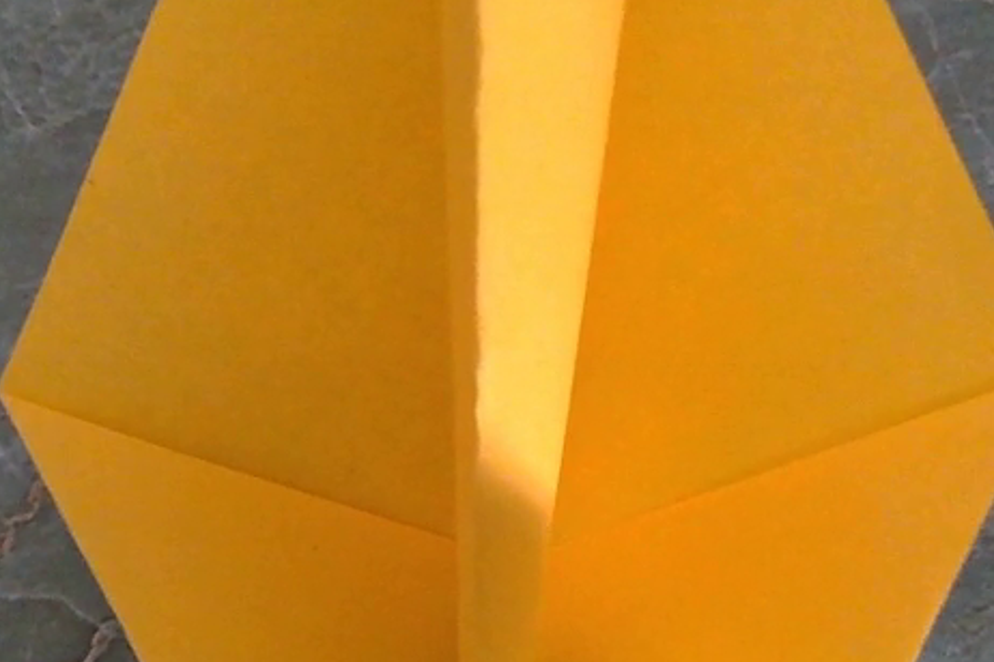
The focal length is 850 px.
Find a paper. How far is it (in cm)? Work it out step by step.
Location: (663, 336)
Opposite edges: (84, 553), (952, 149)
Apparent size = √((952 − 84)² + (553 − 149)²) = 957 px
Real size ≈ 9.6 cm
Depth = focal length × real size ÷ apparent size = 850 × 9.6 ÷ 957 = 8.5 cm
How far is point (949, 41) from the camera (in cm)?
9.9
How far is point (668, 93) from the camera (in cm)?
8.2
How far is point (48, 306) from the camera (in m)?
0.081
